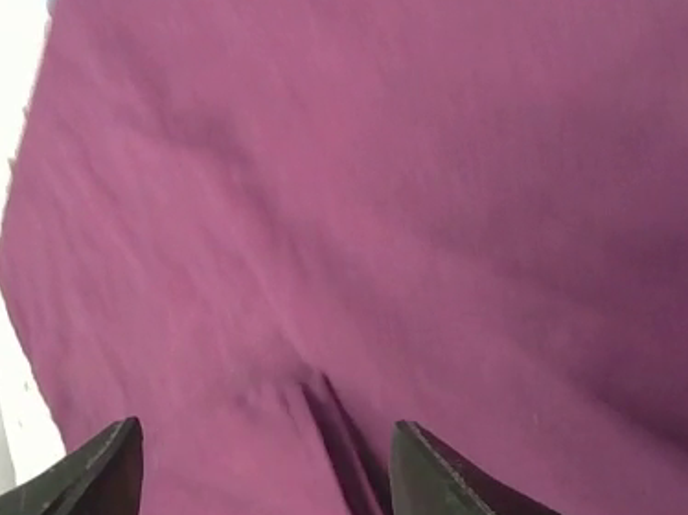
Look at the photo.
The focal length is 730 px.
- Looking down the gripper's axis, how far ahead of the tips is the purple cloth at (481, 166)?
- 5 centimetres
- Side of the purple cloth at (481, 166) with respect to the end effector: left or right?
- right
